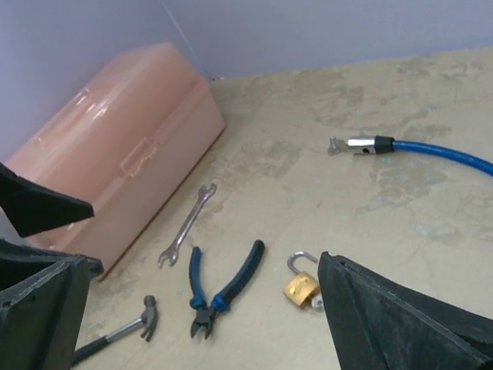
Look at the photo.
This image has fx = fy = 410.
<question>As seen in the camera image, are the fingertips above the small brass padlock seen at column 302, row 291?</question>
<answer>Yes.</answer>
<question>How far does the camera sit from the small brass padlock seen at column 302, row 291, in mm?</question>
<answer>Looking through the camera, the small brass padlock seen at column 302, row 291 is about 477mm away.</answer>
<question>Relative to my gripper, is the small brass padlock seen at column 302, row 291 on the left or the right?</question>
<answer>To center on the small brass padlock seen at column 302, row 291, the arm must translate right.</answer>
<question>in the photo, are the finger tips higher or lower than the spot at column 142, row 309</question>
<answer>The finger tips are higher in the photo.</answer>
